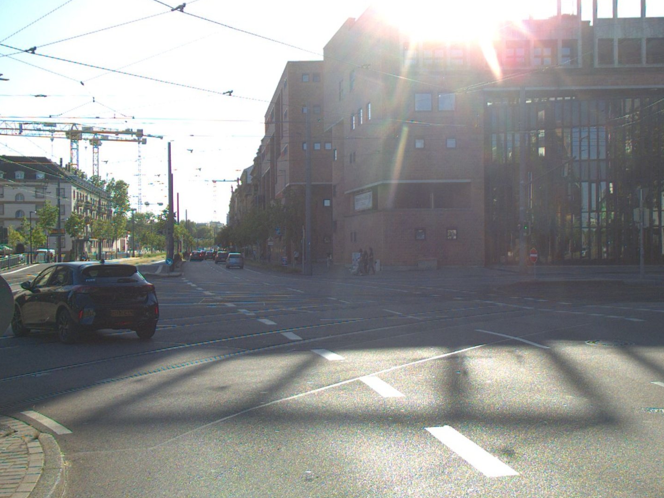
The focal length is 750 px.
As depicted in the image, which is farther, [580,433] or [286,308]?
[286,308]

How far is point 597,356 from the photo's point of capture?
35.2 feet

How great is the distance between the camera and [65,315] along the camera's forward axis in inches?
531

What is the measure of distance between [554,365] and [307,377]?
3303 mm

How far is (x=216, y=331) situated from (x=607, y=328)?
772cm

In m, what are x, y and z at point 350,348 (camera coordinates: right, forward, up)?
(0.30, 12.22, -1.53)

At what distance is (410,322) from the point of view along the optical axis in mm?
16867

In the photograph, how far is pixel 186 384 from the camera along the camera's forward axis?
9.27 metres

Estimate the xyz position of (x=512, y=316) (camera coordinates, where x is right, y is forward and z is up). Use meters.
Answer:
(4.19, 17.27, -1.50)

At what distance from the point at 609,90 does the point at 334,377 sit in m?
53.9

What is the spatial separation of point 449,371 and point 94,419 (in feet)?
14.5

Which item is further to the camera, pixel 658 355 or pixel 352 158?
pixel 352 158

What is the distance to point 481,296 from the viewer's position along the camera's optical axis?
79.2ft

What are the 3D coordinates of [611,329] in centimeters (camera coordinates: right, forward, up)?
(517, 1372, -142)

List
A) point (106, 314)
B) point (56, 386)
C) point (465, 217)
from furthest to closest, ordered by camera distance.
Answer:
1. point (465, 217)
2. point (106, 314)
3. point (56, 386)

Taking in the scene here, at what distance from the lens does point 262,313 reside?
19.6 metres

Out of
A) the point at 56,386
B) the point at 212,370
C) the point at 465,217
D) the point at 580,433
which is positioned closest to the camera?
the point at 580,433

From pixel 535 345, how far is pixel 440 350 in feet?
5.33

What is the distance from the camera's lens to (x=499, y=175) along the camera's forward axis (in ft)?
185

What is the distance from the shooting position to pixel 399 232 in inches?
2250

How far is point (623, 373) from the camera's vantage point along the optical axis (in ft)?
30.8

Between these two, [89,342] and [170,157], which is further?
[170,157]

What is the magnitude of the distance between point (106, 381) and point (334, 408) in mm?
3973
